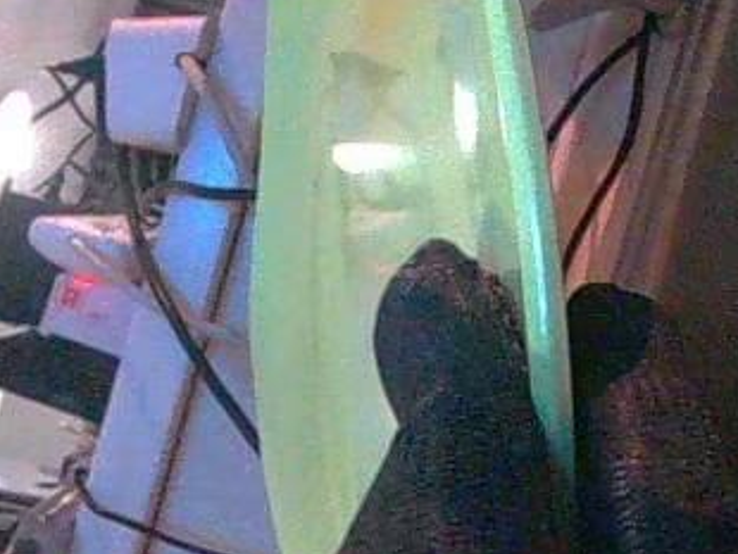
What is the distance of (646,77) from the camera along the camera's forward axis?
1.719ft

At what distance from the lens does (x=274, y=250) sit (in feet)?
0.74

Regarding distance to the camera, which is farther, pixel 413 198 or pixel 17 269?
pixel 17 269

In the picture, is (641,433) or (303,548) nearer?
(641,433)

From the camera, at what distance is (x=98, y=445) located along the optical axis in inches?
20.82

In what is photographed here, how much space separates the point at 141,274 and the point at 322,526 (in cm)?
34.3

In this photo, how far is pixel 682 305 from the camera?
445 mm

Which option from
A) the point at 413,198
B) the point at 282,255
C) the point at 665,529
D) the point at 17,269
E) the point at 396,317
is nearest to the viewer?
the point at 665,529

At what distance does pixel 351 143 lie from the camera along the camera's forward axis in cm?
19.0

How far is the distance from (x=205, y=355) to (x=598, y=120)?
0.25 meters

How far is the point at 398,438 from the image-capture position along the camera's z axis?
75 mm

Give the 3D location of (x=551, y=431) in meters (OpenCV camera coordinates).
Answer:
(0.015, 0.012, 0.075)

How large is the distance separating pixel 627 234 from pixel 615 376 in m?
0.43

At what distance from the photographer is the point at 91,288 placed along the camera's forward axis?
0.57 m

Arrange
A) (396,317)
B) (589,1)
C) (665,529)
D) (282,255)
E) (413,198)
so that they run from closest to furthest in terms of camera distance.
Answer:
(665,529), (396,317), (413,198), (282,255), (589,1)

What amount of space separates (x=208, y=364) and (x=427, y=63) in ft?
1.15

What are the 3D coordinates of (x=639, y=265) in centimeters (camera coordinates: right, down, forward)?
(13.5, -0.5, 46.8)

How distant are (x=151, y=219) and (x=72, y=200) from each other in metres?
0.08

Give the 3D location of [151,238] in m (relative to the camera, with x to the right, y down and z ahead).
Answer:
(-0.118, -0.019, 0.537)

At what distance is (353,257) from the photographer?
0.638 feet

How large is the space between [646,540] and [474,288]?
0.03m

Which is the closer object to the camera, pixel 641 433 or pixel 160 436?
pixel 641 433

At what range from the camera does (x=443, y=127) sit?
6.01 inches
